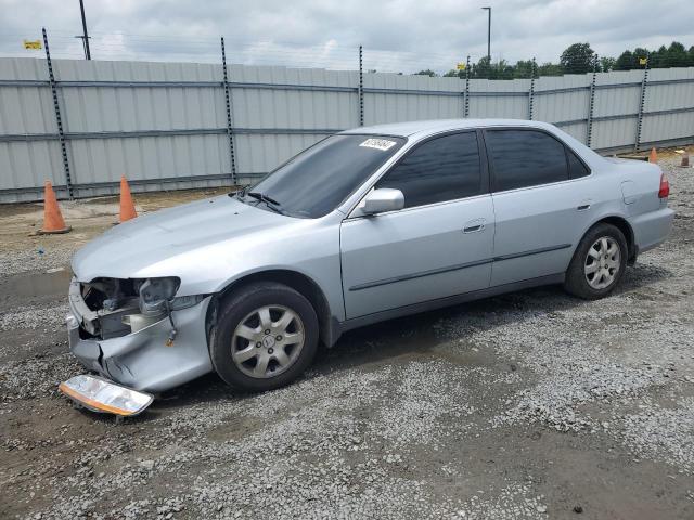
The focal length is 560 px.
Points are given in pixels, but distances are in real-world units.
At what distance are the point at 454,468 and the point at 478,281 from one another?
184 centimetres

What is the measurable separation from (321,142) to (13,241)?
593 centimetres

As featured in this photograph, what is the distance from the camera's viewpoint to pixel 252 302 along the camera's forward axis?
3326mm

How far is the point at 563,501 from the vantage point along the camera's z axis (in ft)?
8.07

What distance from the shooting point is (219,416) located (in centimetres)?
322

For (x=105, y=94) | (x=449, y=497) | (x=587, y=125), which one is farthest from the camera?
(x=587, y=125)

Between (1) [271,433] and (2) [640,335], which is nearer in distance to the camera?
(1) [271,433]

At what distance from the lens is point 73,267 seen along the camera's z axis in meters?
3.73

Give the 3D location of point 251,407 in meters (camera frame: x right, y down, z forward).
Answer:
(-0.57, 0.88, 3.31)

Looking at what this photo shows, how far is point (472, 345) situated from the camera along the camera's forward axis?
411 centimetres

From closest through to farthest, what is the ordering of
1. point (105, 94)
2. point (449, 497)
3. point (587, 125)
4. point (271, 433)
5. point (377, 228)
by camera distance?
point (449, 497) → point (271, 433) → point (377, 228) → point (105, 94) → point (587, 125)

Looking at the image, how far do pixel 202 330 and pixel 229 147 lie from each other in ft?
33.9

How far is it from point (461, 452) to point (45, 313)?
13.2 feet

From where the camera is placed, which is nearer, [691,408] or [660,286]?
[691,408]

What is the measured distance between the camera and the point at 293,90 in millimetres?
13273

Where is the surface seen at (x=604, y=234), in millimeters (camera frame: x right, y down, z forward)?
(2250, -223, 4859)

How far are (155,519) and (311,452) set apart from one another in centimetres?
80

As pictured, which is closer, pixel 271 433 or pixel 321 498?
pixel 321 498

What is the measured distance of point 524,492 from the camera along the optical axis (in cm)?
252

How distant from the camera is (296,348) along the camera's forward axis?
3.55 m

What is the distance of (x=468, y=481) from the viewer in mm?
2596

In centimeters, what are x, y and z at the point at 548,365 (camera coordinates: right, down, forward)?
(135, 71, 372)

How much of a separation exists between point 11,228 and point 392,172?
795 centimetres
